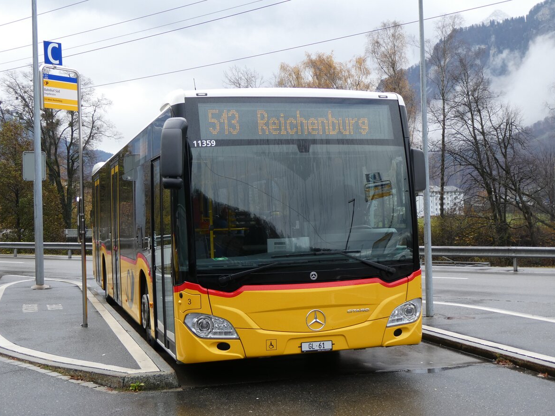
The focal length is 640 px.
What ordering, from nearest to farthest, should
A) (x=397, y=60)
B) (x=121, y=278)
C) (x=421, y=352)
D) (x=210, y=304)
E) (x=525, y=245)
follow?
(x=210, y=304), (x=421, y=352), (x=121, y=278), (x=525, y=245), (x=397, y=60)

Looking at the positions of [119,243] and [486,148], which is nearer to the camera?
[119,243]

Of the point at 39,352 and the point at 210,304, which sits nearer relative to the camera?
the point at 210,304

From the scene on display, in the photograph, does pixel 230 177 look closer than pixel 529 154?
Yes

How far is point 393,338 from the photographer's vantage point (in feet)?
21.1

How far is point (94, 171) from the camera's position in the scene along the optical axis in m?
15.4

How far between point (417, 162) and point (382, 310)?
5.48 feet

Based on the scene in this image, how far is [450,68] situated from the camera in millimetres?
41375

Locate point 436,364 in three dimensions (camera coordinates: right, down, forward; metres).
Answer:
(1.80, 1.77, 7.25)

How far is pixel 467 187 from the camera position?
116ft

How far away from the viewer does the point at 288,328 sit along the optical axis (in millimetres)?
6102

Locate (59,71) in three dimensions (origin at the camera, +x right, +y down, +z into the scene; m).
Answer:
(-3.75, -2.35, 11.01)

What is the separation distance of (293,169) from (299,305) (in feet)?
4.42

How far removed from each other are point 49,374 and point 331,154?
389cm

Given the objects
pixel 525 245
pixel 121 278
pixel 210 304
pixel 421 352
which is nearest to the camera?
pixel 210 304

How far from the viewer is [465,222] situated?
3322cm

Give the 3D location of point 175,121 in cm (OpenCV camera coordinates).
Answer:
(-96, -81, 603)

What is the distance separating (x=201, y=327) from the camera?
6027 mm

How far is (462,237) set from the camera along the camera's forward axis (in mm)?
32750

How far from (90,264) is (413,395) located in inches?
921

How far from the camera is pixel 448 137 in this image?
38219 mm

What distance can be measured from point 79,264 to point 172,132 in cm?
2207

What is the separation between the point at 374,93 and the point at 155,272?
129 inches
